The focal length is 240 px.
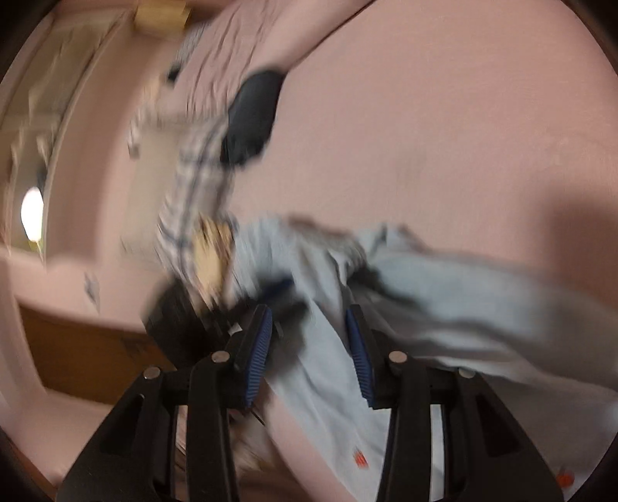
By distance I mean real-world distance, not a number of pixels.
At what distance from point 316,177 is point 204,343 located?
196 millimetres

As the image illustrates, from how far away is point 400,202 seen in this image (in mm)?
150

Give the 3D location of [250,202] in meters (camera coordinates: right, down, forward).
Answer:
(-0.122, -0.101, 0.469)

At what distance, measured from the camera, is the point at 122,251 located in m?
0.937

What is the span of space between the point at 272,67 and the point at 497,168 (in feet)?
1.647

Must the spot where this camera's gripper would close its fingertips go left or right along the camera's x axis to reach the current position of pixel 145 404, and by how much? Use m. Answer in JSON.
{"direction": "left", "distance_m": 0.052}

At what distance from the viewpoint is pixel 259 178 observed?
443mm

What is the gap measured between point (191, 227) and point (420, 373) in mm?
734

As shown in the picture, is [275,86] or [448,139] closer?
[448,139]

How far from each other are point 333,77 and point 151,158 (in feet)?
3.502

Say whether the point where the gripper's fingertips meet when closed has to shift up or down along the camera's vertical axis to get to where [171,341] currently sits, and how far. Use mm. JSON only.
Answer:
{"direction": "down", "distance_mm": 30}

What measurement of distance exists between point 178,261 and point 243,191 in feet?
1.262

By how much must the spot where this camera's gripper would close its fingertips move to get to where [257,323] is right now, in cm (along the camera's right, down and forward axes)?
(-2.3, -0.7, -3.6)

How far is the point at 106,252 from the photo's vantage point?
1026 millimetres

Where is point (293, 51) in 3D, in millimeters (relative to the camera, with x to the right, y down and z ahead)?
(-32, -392, 341)

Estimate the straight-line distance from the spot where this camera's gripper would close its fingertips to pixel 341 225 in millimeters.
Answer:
99

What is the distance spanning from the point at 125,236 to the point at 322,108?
117.8 cm

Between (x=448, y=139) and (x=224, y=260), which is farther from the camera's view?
(x=224, y=260)

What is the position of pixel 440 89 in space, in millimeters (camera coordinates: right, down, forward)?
(90, -114, 117)

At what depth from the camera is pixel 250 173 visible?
0.505 m

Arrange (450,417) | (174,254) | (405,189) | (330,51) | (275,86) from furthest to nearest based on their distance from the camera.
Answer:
(174,254), (275,86), (330,51), (405,189), (450,417)

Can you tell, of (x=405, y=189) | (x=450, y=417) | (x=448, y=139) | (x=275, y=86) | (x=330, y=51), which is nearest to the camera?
(x=450, y=417)

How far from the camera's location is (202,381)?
0.058 meters

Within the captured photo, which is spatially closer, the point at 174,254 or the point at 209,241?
the point at 209,241

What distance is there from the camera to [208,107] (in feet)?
2.185

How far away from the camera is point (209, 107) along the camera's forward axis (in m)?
0.665

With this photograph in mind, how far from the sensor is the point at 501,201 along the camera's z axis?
9.0 cm
